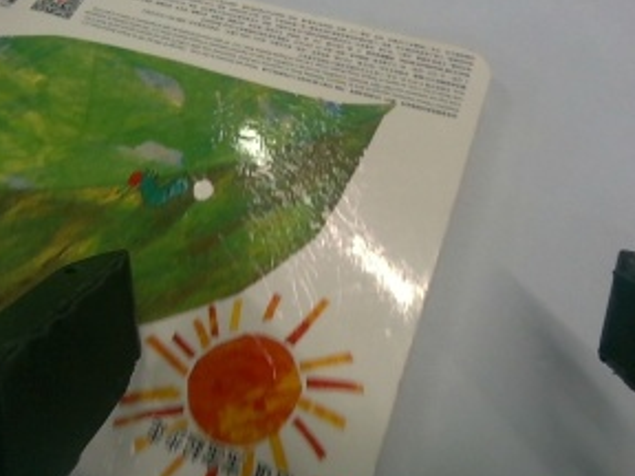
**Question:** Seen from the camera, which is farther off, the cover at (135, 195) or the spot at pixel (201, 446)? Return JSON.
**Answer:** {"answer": "cover at (135, 195)"}

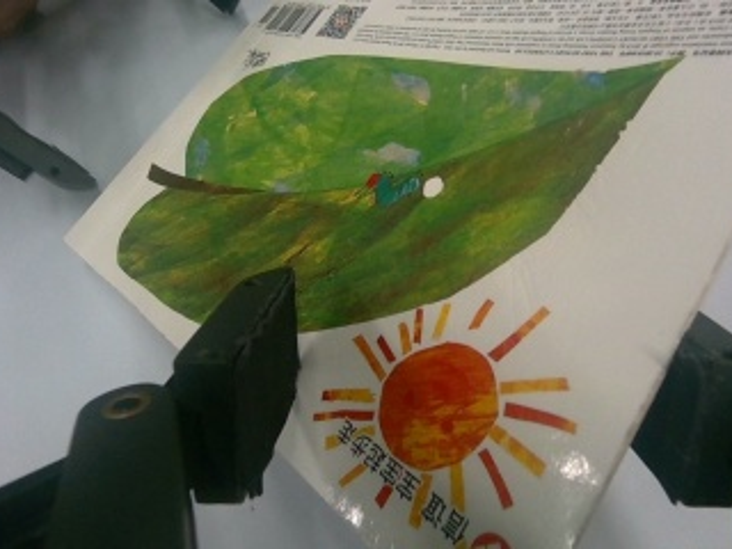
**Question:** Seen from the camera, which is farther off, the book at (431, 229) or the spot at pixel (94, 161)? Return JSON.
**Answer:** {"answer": "spot at pixel (94, 161)"}

